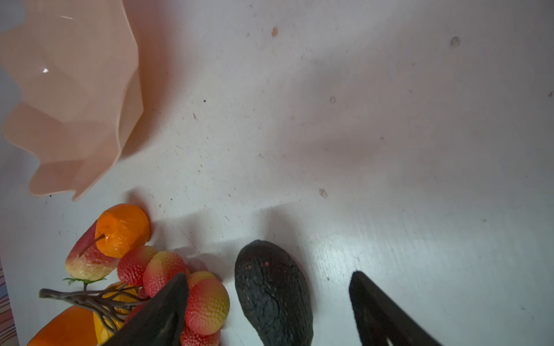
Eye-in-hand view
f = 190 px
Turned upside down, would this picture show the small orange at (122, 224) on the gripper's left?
no
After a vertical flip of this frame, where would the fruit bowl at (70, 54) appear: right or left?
left
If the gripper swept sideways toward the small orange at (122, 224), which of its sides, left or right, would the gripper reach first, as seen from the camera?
right
